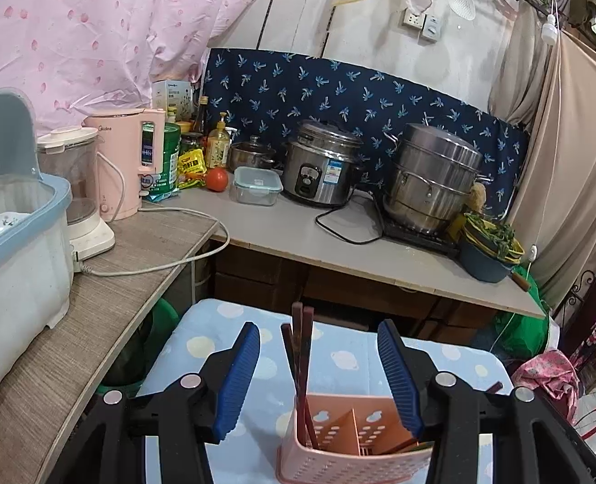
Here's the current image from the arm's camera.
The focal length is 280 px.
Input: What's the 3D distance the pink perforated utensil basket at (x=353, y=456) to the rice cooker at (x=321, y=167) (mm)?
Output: About 791mm.
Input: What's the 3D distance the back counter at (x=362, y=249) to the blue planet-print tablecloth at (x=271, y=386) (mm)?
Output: About 472mm.
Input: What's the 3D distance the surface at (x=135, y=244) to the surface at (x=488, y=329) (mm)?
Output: About 1191mm.
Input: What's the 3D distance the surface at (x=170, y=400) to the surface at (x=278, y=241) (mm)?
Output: About 623mm.
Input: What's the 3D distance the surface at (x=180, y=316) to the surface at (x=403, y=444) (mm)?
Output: About 695mm.
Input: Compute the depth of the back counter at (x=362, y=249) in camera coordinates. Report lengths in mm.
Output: About 747mm.
